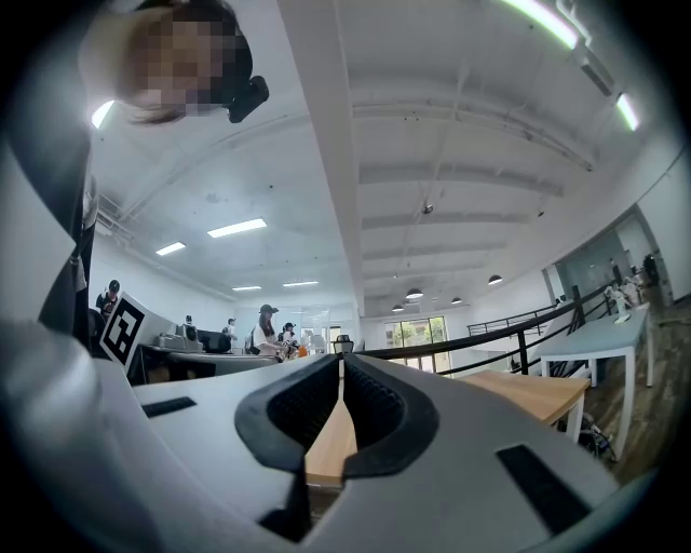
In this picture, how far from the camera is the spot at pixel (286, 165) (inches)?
93.7 inches

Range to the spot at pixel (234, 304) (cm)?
663.7 centimeters

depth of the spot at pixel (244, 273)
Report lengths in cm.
622.3 centimeters

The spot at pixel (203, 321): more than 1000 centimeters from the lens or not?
No

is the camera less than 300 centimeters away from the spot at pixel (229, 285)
No

